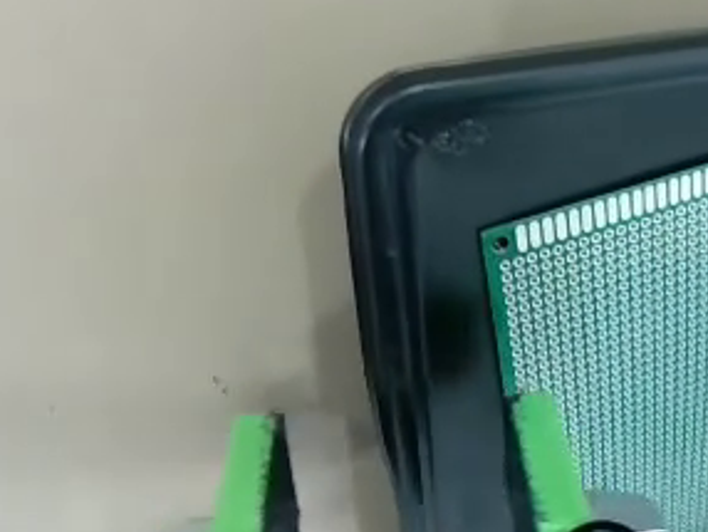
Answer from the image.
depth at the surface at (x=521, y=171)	5.6 in
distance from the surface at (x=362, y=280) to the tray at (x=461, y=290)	1.6 in
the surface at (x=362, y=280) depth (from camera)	4.4 in
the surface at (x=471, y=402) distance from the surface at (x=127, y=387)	2.4 in
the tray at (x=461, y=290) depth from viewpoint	5.9 in
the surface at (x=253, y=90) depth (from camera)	5.0 in
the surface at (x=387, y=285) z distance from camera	4.5 in
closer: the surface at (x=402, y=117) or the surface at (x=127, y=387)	the surface at (x=402, y=117)
